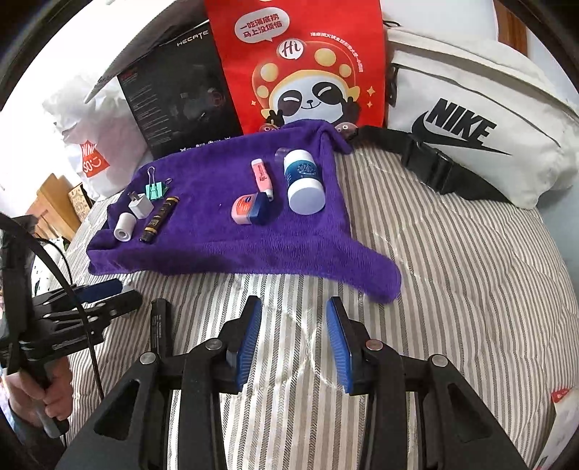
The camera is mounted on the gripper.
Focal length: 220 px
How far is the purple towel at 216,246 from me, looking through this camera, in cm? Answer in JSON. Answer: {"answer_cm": 17.1}
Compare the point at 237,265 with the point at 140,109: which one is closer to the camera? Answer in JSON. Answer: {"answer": "point at 237,265"}
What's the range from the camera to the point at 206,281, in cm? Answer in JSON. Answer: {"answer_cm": 19.6}
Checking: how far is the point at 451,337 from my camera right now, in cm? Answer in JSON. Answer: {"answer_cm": 12.7}
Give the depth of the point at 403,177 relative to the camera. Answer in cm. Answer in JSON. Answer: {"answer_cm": 24.5}
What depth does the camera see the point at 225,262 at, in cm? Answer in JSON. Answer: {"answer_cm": 18.0}
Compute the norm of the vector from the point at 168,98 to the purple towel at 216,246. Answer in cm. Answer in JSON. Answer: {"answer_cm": 31.0}
